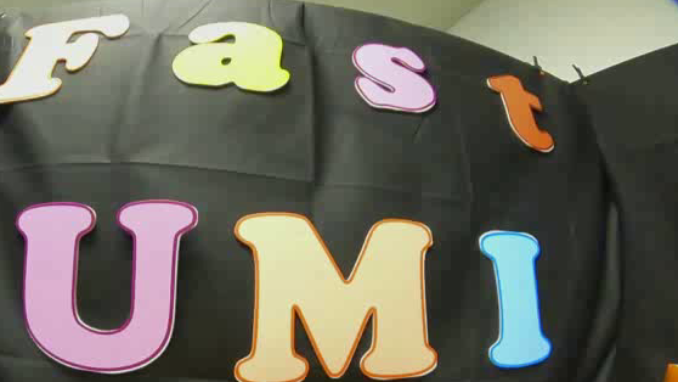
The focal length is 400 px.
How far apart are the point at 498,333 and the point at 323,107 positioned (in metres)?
0.591

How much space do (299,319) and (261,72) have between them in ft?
2.062

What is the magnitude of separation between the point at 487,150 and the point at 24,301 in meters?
0.913

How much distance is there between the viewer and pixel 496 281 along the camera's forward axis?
2.143 ft

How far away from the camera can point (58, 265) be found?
47.3 cm

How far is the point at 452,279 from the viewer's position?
63.4 cm

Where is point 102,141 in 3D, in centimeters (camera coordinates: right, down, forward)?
(-41.6, -12.8, 62.1)

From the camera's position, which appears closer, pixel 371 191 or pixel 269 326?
pixel 269 326

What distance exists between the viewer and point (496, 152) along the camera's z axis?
78.3cm

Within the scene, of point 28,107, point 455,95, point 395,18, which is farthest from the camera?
point 395,18

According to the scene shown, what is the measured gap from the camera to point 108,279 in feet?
1.608

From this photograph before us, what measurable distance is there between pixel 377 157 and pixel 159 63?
1.698 ft

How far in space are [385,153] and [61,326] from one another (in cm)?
65.9

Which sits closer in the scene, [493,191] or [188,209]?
[188,209]

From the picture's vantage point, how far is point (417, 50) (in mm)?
962

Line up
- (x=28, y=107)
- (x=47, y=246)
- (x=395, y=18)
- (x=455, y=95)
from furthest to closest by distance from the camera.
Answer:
1. (x=395, y=18)
2. (x=455, y=95)
3. (x=28, y=107)
4. (x=47, y=246)

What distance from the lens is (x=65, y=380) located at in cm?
41.0

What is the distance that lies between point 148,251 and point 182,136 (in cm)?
25.8

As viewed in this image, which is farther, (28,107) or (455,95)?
(455,95)

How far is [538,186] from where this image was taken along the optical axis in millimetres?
770

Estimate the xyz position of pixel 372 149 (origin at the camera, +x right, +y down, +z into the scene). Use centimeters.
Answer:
(6.6, -9.2, 74.7)

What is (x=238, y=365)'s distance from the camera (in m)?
0.492

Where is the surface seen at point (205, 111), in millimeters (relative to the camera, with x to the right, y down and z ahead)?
(-241, -184, 713)
